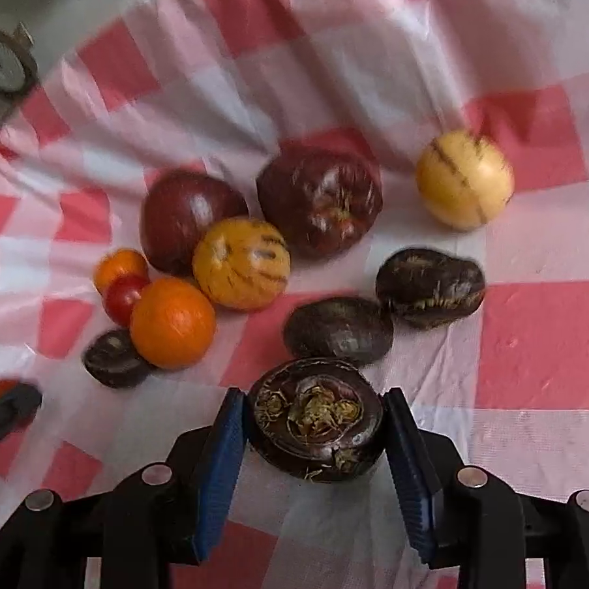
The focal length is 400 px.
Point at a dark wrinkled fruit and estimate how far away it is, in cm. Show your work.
Pixel: (428, 287)
Edge pixels: (378, 274), (480, 305)
Apparent span = √((480 - 378)² + (305 - 274)²) = 107 px
Actual span ≈ 4.0 cm
Distance = focal length · actual span / apparent span = 400 · 4.0 / 107 = 15.0 cm
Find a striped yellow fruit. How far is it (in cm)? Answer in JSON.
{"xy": [465, 179], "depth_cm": 15.8}
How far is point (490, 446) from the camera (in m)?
0.112
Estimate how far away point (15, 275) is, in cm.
28.0
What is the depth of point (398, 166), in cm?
21.4
